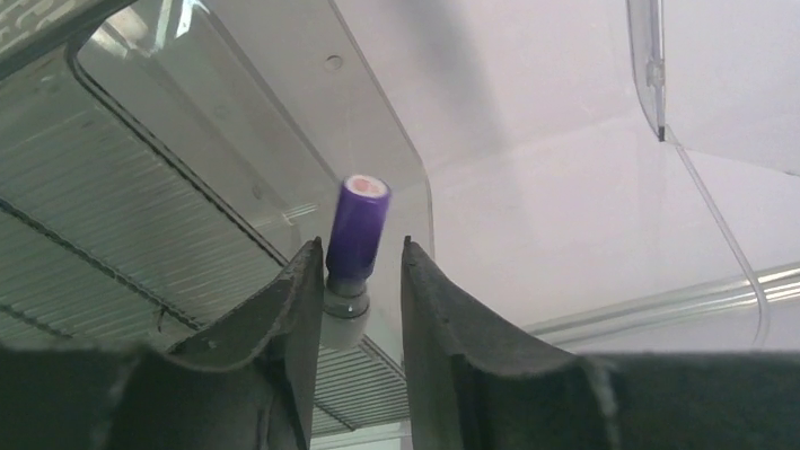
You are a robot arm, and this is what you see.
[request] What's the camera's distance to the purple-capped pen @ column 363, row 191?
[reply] 0.132 m
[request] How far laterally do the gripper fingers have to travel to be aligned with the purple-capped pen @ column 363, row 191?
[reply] 0.001 m to the right
